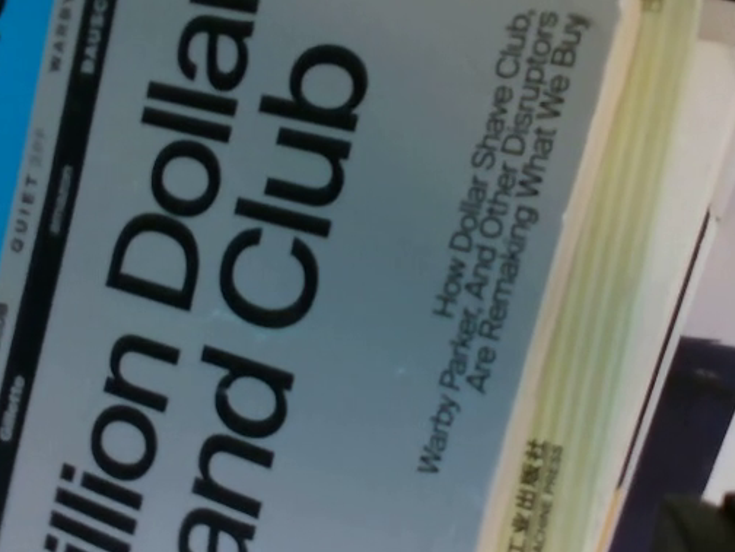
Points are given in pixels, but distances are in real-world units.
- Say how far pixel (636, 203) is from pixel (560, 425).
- Around 4.8 cm.
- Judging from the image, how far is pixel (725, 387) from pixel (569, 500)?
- Best guess: 6.4 cm.
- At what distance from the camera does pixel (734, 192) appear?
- The depth is 22.3 cm.
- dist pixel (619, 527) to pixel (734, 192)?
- Straight line: 8.9 cm.
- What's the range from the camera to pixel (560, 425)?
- It's about 18.3 cm away.
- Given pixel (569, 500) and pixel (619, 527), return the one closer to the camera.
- It's pixel (569, 500).
